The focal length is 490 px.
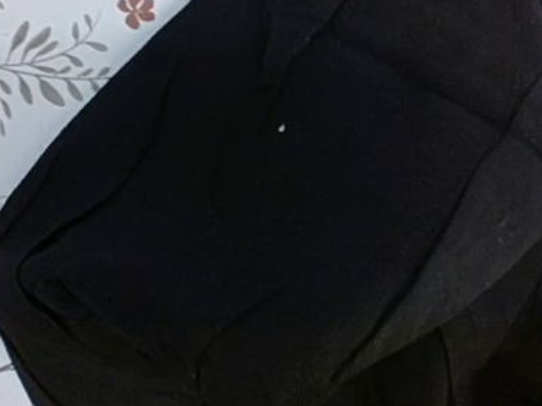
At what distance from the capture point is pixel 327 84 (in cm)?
21.2

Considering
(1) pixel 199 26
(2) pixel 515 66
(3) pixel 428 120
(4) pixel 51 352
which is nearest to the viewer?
(4) pixel 51 352

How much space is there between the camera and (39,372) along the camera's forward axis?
16.6 centimetres

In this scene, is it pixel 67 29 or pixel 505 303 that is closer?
pixel 67 29

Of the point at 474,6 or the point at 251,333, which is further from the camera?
the point at 474,6

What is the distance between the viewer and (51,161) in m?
0.174

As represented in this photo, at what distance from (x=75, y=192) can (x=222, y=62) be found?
81 millimetres

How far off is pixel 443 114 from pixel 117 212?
156 mm

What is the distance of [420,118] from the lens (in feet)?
0.726

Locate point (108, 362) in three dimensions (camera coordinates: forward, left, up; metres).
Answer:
(0.175, 0.061, -0.062)

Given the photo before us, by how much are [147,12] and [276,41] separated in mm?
57

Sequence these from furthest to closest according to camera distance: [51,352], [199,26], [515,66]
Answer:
[515,66] → [199,26] → [51,352]

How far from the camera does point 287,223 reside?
0.645 ft

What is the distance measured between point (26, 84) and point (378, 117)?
15.1 cm

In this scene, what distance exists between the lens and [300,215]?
7.82 inches

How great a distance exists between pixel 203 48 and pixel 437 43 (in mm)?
119

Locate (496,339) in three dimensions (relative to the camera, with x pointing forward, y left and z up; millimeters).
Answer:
(230, -116, -71)

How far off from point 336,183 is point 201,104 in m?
0.065

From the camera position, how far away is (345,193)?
0.205 m

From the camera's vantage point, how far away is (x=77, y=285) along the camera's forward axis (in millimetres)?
171

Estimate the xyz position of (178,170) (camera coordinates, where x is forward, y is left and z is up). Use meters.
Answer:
(0.189, 0.036, 0.013)

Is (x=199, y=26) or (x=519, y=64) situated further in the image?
(x=519, y=64)

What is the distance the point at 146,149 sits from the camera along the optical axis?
0.611 feet
